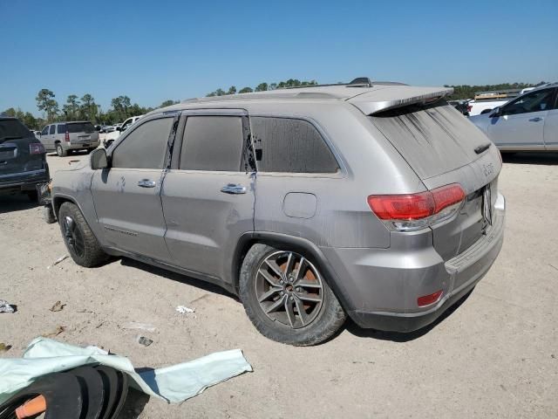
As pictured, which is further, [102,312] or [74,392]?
[102,312]

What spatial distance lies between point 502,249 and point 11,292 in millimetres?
5163

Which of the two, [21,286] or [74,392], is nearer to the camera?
[74,392]

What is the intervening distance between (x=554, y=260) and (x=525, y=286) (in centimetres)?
78

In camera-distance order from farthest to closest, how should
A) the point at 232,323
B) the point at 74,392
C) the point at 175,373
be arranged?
1. the point at 232,323
2. the point at 175,373
3. the point at 74,392

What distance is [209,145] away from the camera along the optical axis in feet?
11.8

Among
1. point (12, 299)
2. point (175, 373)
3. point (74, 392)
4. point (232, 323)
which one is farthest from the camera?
point (12, 299)

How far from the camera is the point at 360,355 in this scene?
10.3 feet

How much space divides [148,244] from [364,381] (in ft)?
7.43

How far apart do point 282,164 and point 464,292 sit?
1492 mm

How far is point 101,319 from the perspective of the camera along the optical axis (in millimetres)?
3926

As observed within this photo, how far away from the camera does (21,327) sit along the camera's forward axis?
3879mm

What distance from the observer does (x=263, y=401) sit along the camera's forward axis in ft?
9.00

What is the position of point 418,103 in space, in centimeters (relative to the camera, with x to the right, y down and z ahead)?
(97, -74, 315)

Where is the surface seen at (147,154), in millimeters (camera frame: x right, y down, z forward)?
(-1193, -495, 4090)

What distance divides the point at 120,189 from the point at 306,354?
7.62 ft

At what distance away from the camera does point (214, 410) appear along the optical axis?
2.69 m

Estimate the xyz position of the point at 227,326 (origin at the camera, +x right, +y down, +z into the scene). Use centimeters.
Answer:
(-42, 95, 366)

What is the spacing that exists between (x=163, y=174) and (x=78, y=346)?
152 cm

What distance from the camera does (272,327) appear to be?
3324mm

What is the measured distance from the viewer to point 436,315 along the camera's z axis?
9.23 ft

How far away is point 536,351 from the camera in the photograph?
3012 mm

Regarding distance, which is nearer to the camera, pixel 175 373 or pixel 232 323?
pixel 175 373
